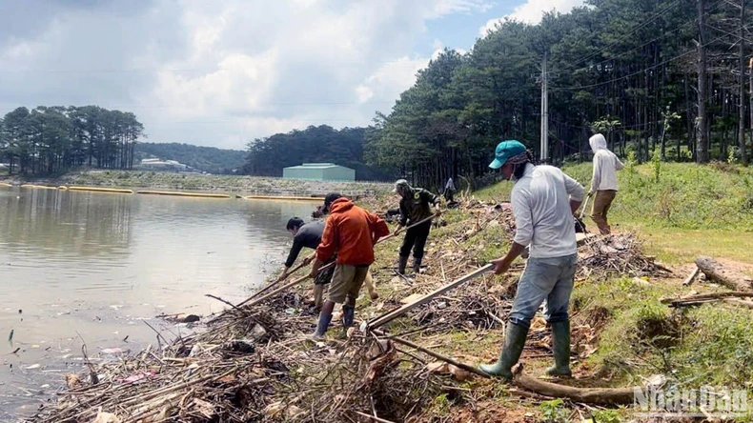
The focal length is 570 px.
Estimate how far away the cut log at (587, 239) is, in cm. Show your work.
Edge pixels: (575, 235), (598, 235)
Physical size ≈ 32.9 cm
Apparent size = 598 − 575 = 23 px
Depth = focal length × physical size ÷ apparent size = 570 × 32.9 ÷ 23 = 815.3 cm
